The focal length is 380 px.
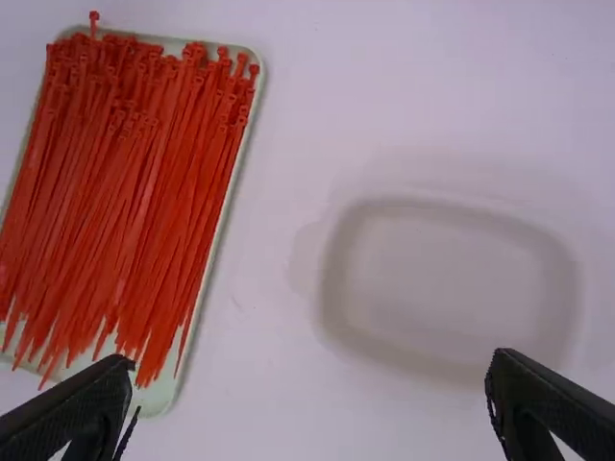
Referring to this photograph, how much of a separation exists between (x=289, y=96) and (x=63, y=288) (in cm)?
30.8

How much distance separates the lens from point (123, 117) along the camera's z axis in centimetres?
39.4

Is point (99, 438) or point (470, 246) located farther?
point (470, 246)

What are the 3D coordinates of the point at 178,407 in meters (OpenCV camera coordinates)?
(-0.124, 0.165, 0.357)

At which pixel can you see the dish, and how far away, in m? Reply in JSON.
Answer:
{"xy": [447, 282], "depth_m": 0.316}

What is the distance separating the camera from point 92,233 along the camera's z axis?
0.389m

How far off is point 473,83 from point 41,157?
45.1 cm

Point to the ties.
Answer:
[124, 183]

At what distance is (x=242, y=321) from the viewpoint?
0.353 m

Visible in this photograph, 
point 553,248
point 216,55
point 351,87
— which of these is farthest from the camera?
point 216,55

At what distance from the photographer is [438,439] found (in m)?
0.305

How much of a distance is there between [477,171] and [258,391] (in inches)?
10.84

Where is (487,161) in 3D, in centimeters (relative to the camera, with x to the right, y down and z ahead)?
(15.4, -6.3, 32.3)

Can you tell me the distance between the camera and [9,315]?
41.0 centimetres

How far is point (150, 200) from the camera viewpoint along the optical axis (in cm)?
37.6

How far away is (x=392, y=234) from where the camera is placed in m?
0.330

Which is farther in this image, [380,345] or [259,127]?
[259,127]

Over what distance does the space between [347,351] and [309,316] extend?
0.146 ft

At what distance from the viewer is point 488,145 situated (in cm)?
32.4
